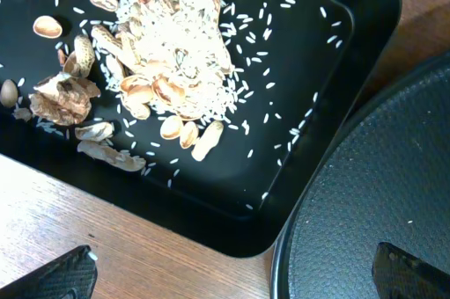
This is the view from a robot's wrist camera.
What's the fingertip-to-target distance if the target is the black tray at <221, 184> in centimetres?
12.2

